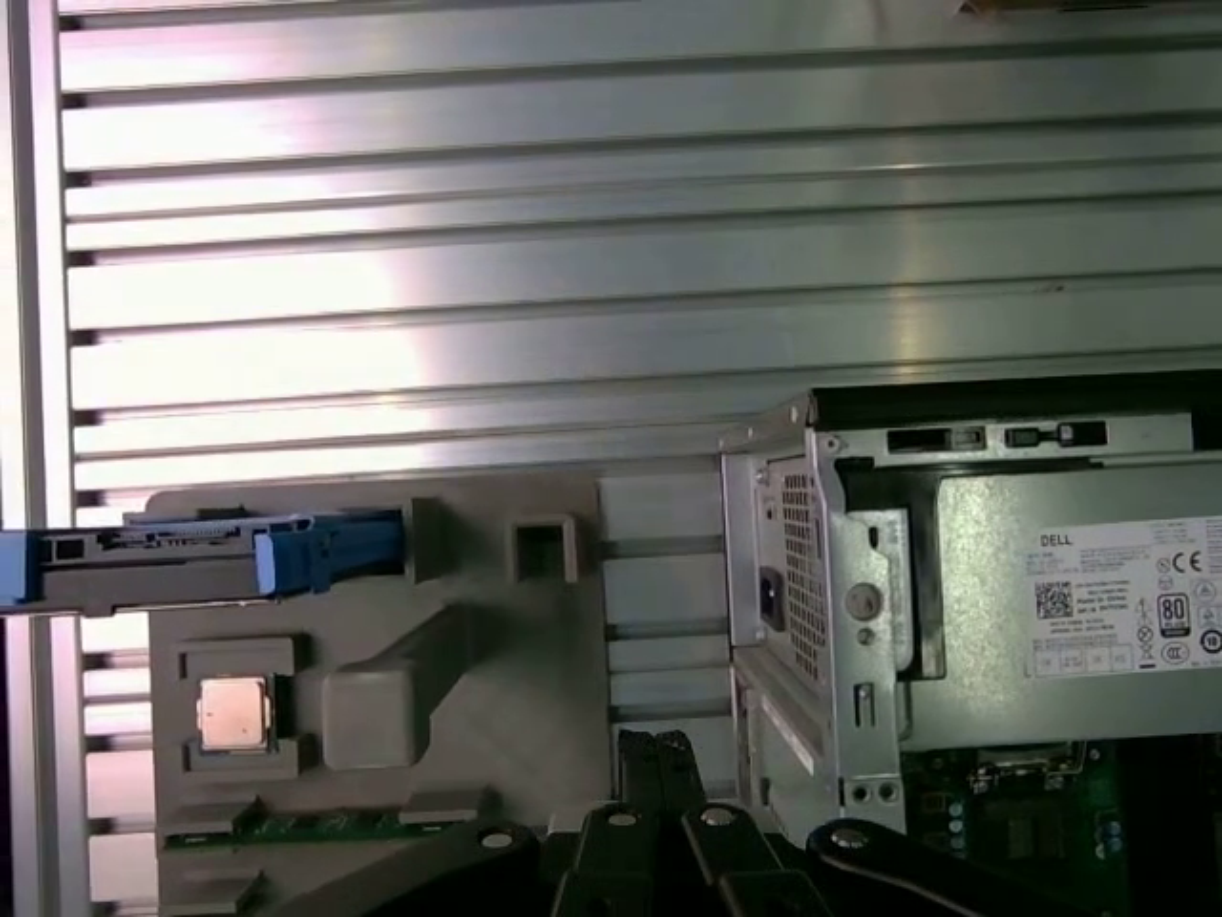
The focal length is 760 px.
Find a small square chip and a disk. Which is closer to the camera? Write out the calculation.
Small square chip: at (235, 713), depth ≈ 34.4 cm
Disk: at (193, 554), depth ≈ 21.4 cm
Compare the depths: 21.4 < 34.4
Closer: disk
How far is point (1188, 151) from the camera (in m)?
0.376
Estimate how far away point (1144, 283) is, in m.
0.373
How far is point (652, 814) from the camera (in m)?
0.113
